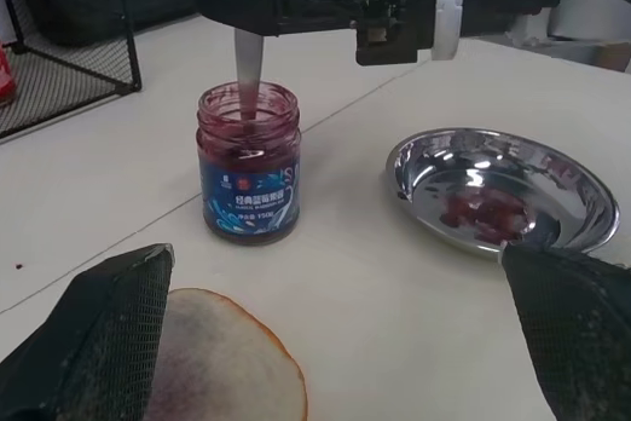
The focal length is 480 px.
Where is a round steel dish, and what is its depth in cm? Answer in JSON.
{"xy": [573, 169], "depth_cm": 31.2}
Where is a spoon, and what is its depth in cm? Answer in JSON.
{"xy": [248, 64], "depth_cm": 24.7}
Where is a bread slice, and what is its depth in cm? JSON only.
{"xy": [216, 382], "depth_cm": 19.1}
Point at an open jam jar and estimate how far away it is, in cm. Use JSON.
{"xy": [250, 165], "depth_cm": 24.2}
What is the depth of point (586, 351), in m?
0.072
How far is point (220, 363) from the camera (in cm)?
19.7
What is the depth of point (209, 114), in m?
0.238
